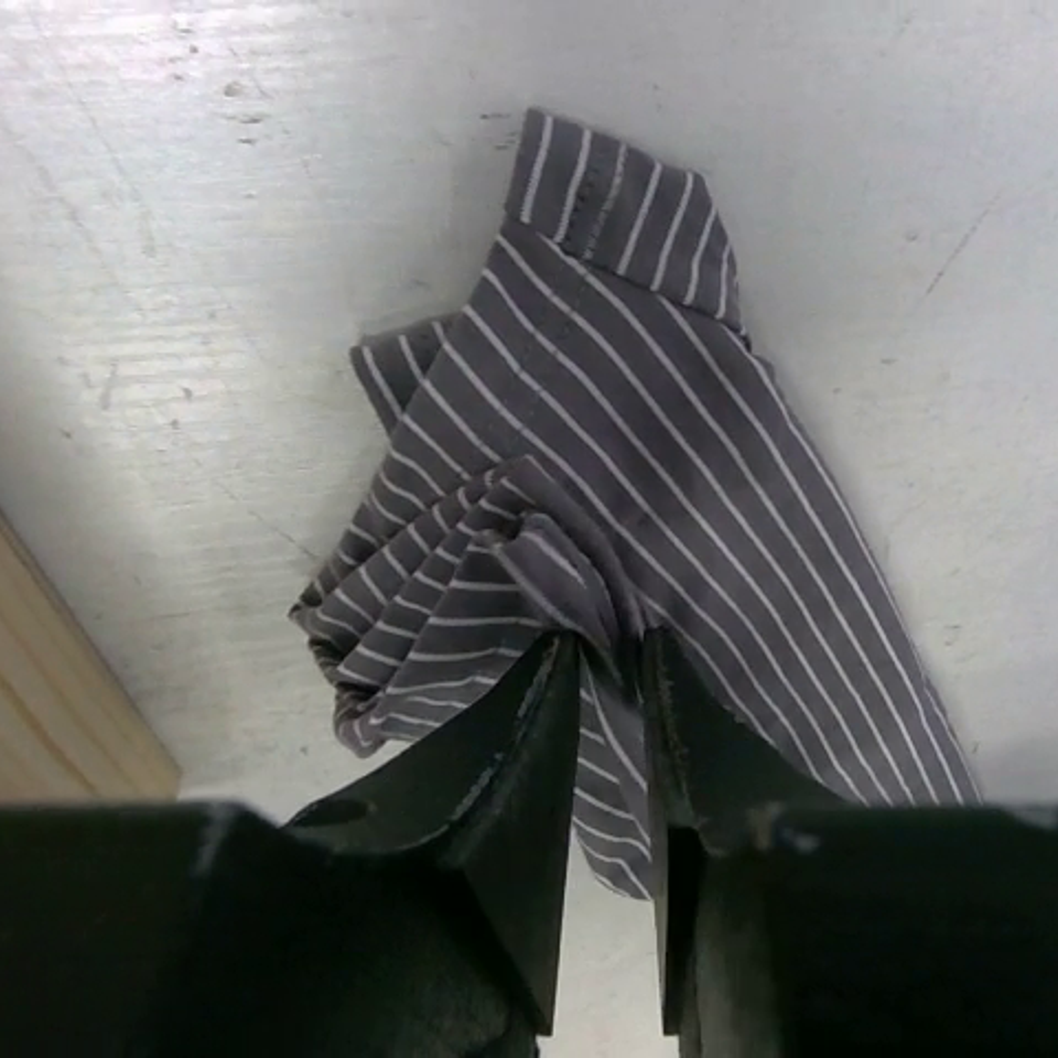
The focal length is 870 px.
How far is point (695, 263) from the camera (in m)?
0.16
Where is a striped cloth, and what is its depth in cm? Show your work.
Position in the image: (600, 472)
Opposite edges: (313, 654), (803, 432)
Apparent size = sqrt((803 - 313)^2 + (654 - 432)^2) = 538 px
True size ≈ 11.6 cm
Depth = focal length * true size / apparent size = 870 * 11.6 / 538 = 18.8 cm
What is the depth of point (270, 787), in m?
0.21
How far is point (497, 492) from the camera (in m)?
0.17
